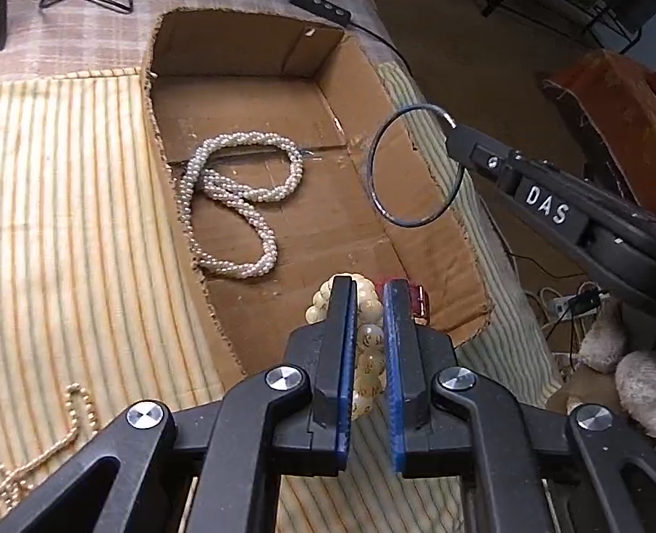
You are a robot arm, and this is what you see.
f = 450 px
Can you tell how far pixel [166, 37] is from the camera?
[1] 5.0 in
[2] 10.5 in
[2]
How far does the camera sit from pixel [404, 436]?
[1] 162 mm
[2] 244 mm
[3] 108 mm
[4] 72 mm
[4]
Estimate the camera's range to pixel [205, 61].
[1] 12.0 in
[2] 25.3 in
[1]
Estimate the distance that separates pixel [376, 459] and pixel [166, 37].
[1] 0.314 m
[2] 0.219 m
[1]
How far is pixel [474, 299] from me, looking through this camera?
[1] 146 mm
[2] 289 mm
[2]
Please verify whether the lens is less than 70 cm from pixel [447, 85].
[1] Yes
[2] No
[2]
